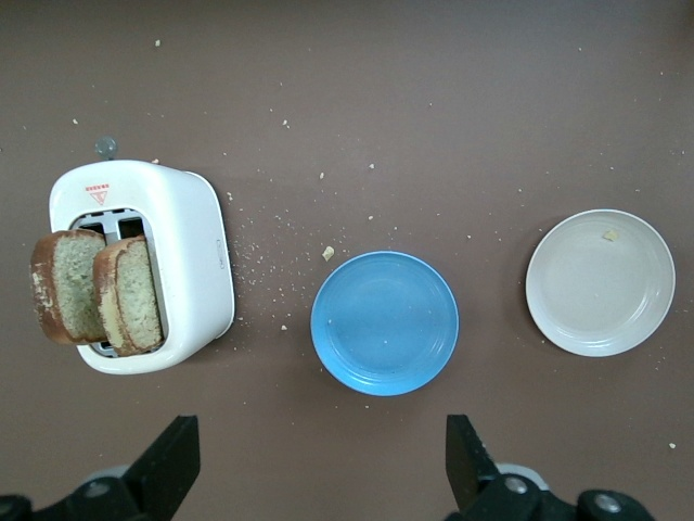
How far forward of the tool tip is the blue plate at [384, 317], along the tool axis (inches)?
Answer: About 16.3 inches
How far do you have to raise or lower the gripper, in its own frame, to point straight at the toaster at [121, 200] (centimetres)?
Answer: Up 10.4 centimetres
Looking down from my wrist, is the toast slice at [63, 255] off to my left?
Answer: Yep
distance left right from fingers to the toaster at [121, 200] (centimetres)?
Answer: Left 21.8 centimetres
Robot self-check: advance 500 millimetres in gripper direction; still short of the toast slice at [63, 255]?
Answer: Nope
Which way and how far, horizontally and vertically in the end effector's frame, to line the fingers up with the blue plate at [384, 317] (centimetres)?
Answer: Right 5.6 centimetres, down 4.6 centimetres
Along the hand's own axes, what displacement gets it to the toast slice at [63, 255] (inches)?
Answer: Left 9.5 inches, up 2.1 inches, forward 8.1 inches
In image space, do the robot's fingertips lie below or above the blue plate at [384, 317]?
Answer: Below
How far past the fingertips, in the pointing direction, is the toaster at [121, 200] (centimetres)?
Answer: About 26.2 centimetres
